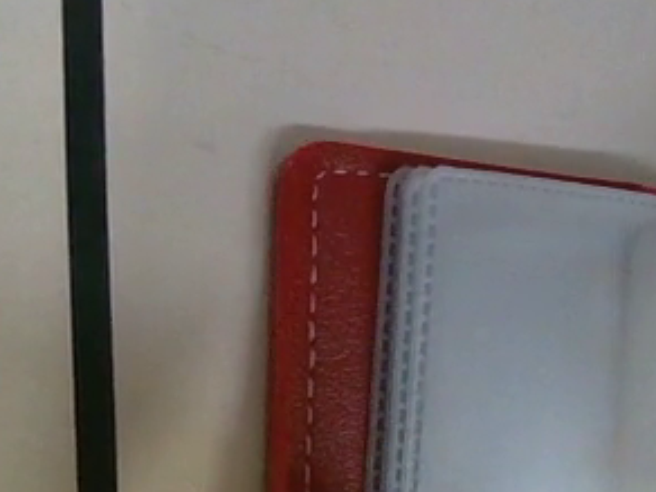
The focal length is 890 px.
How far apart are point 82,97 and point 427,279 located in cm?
4.0

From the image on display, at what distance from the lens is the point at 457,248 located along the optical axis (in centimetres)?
9.8

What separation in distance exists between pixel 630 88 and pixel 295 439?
0.079 meters

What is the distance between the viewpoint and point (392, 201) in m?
0.096

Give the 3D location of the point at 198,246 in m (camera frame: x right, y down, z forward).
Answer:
(-0.013, 0.000, 0.090)

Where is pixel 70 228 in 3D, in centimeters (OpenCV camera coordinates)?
(-2.3, -0.2, 8.2)

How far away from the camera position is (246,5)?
0.093 m

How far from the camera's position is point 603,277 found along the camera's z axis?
112mm

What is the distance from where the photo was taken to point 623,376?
0.377 feet

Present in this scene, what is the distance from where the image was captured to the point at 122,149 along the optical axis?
8.5cm

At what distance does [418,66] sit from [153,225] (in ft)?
0.132

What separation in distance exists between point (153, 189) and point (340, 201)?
0.76 inches

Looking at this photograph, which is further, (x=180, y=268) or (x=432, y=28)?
(x=432, y=28)

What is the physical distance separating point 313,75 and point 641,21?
0.215ft

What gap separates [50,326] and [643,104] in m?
0.098

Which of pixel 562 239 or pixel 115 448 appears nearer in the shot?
pixel 115 448

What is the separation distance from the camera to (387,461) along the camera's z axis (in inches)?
3.72

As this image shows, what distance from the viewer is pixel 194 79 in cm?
9.0

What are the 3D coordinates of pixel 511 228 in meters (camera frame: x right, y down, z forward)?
(0.021, -0.002, 0.102)

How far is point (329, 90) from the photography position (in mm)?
100

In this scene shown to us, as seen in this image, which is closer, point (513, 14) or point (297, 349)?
point (297, 349)
